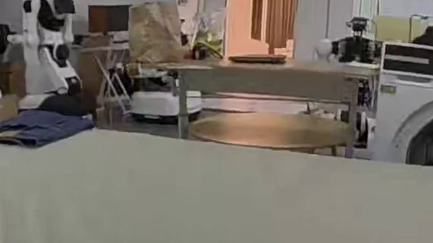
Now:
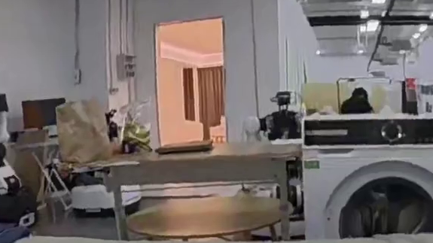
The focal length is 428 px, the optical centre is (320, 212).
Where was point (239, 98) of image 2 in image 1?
[310, 22]
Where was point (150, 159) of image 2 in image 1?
[223, 65]
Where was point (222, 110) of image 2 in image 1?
[290, 33]
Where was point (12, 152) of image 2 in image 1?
[75, 54]
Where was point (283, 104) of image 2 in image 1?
[357, 31]
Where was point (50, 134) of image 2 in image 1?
[115, 39]
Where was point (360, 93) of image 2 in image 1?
out of view
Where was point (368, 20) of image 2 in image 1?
out of view
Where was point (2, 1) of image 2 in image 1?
out of view
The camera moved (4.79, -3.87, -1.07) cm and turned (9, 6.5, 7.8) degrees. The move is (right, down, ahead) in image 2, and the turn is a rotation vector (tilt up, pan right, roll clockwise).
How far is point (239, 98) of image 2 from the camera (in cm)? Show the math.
In image 1: (310, 22)
Lens distortion: too large to triangulate
Depth ≈ 612.1 cm
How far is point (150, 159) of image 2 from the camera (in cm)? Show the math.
In image 1: (223, 65)
Lens distortion: too large to triangulate
Depth ≈ 154.8 cm
